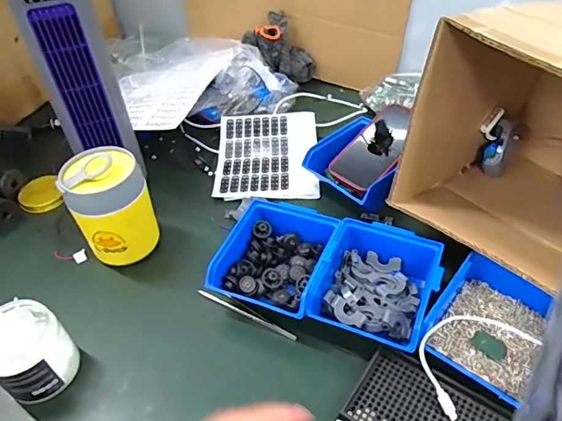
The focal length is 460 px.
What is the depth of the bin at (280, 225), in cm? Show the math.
Endpoints: (291, 204), (252, 304)
True size ≈ 12.7 cm
Size in pixels = √((291 − 252)² + (304 − 204)²) = 107 px
Depth = focal length × true size / size in pixels = 460 × 12.7 / 107 = 54.6 cm
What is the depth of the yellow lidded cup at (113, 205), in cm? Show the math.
Endpoints: (85, 150), (138, 261)
True size ≈ 15.5 cm
Size in pixels = √((138 − 85)² + (261 − 150)²) = 123 px
Depth = focal length × true size / size in pixels = 460 × 15.5 / 123 = 58.0 cm
